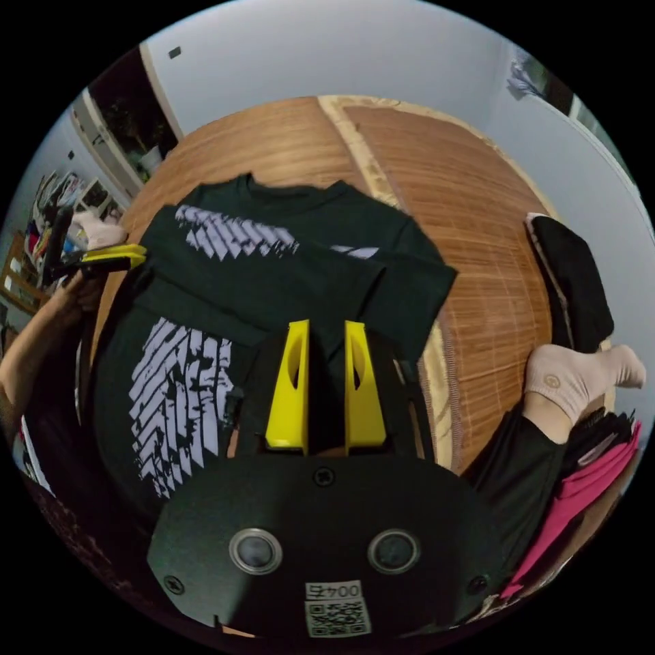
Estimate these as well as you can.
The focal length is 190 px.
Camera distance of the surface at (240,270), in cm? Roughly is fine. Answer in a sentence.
The surface at (240,270) lies at roughly 27 cm from the camera.
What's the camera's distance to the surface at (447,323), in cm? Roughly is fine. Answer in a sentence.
From the viewpoint of this photo, the surface at (447,323) is 24 cm away.
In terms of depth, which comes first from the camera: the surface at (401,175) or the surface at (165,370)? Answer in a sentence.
Of the surface at (165,370) and the surface at (401,175), the one nearer the lens is the surface at (165,370).
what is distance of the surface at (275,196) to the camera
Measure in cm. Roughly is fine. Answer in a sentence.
The distance between the camera and the surface at (275,196) comes out to 31 cm.
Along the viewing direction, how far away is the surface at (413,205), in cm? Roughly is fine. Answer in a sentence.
As far as I can tell, the surface at (413,205) is 30 cm from the camera.
